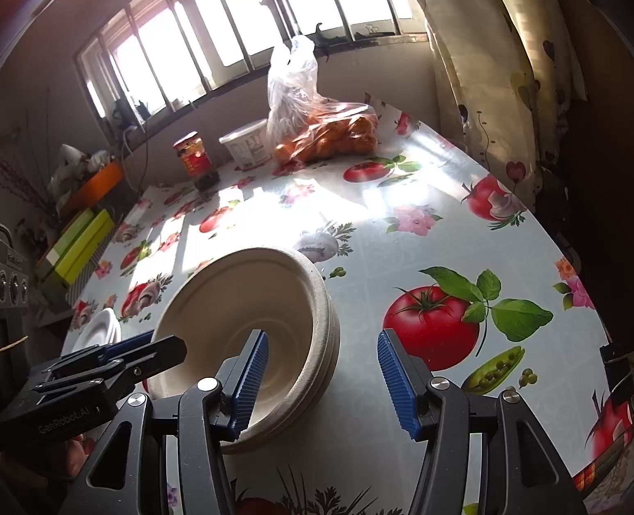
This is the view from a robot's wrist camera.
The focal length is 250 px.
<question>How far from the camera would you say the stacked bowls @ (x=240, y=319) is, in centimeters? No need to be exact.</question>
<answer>Around 18 centimeters.</answer>
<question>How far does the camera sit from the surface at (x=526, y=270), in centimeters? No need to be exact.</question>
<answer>The depth is 15 centimeters.</answer>
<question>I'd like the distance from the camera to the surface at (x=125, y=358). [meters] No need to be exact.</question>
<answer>That's 0.11 meters.</answer>
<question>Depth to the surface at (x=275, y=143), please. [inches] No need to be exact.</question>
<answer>The surface at (x=275, y=143) sits about 17 inches away.</answer>
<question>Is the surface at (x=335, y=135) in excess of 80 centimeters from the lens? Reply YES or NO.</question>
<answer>NO.</answer>
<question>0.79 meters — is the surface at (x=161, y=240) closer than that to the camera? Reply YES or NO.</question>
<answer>YES.</answer>
